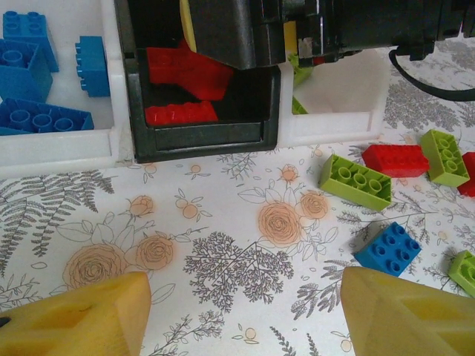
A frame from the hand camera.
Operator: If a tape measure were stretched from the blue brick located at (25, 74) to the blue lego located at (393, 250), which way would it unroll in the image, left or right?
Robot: right
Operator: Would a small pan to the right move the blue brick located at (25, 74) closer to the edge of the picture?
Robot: yes
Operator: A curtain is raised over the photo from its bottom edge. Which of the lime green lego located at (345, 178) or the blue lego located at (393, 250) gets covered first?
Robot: the blue lego
